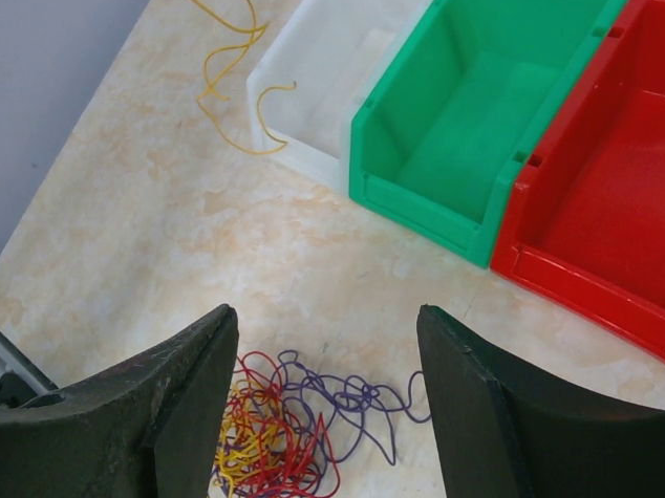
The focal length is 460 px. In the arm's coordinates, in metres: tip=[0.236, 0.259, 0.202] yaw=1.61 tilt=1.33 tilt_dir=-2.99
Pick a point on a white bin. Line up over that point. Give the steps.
White bin: pixel (342, 37)
Spot straight below the gripper: (452, 387)
Error right in the picture ≈ -0.060 m
Error up in the picture ≈ 0.314 m
Picture right, in the arm's axes = (cos(yaw), sin(yaw)) = (cos(1.61), sin(1.61)) = (-0.039, 0.999)
Picture up, in the arm's axes = (-sin(yaw), cos(yaw)) = (-0.999, -0.039)
Move = error right × picture right + error up × picture up = -0.060 × (-0.039, 0.999) + 0.314 × (-0.999, -0.039) = (-0.311, -0.072) m
Target = tip + move = (0.236, 0.259) + (-0.311, -0.072) = (-0.075, 0.187) m
Length of the move = √((-0.311)² + (-0.072)²) = 0.319 m
Lined up before the move (within 0.02 m)? 0.319 ≥ 0.02, so no
